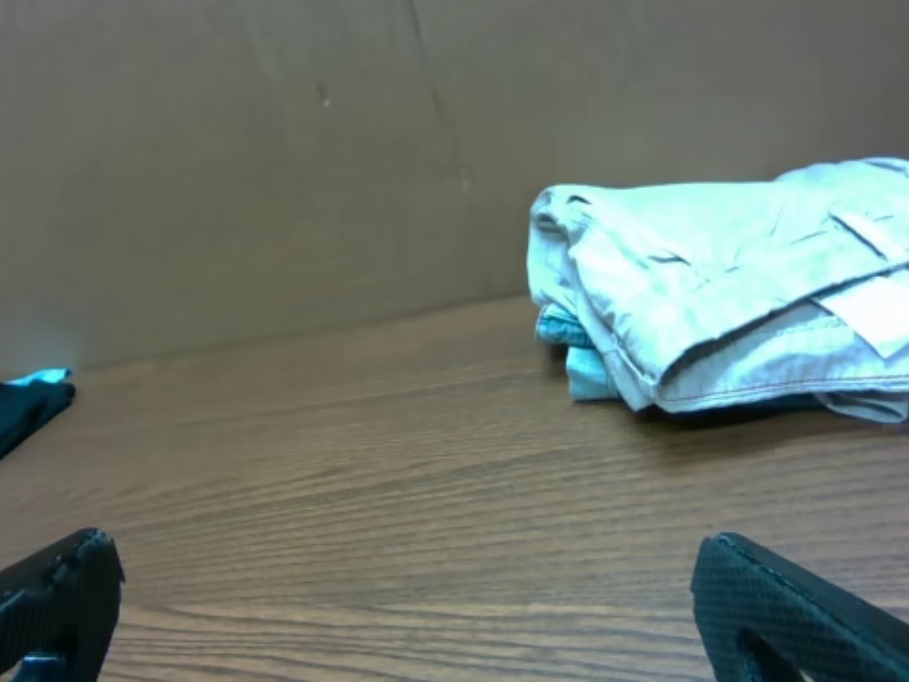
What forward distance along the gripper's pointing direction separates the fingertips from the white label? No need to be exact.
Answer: 227 millimeters along the approach axis.
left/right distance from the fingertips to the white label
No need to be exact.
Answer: From here, 249 millimeters to the right.
